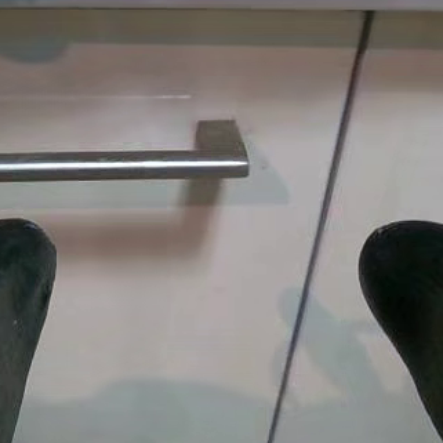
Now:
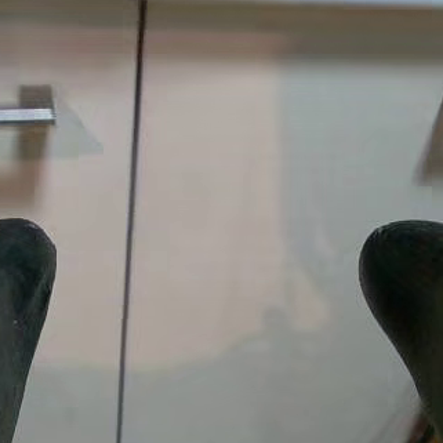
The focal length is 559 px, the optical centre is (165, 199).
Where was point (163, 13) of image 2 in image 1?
[395, 29]
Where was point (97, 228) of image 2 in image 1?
[267, 285]
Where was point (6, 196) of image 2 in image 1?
[166, 247]
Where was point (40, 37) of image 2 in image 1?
[230, 62]
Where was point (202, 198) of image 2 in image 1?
hidden
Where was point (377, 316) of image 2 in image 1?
on the gripper
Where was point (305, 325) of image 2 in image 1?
out of view
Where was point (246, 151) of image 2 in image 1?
out of view
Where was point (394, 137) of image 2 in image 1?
out of view
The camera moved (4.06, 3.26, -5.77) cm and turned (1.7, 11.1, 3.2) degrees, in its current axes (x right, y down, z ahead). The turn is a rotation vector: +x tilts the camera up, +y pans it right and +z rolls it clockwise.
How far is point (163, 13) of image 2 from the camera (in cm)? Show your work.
Match in image 1: (395, 29)
Lens distortion: small
With the camera's turn undone = (395, 29) rotated by (-1.7, -11.1, -3.2) degrees = (266, 47)
Shift in x = 266 - 163 = 103 px
Pixels from centre = 266 - 165 = 101 px
Depth = (focal length * move right - pixels from centre * move ahead) / shift = (559 * 4.06 - 101 * (-5.77)) / 103 = (2269.54 - (-582.77)) / 103 = 2852.31 / 103 = 27.7 cm
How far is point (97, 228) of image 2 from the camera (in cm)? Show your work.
Match in image 1: (267, 285)
Lens distortion: small
With the camera's turn undone = (267, 285) rotated by (-1.7, -11.1, -3.2) degrees = (163, 298)
Shift in y = 298 - 228 = 70 px
Pixels from centre = 298 - 199 = 99 px
Depth = (focal length * move down - pixels from centre * move ahead) / shift = (559 * 3.26 - 99 * (-5.77)) / 70 = (1822.34 - (-571.23)) / 70 = 2393.57 / 70 = 34.2 cm
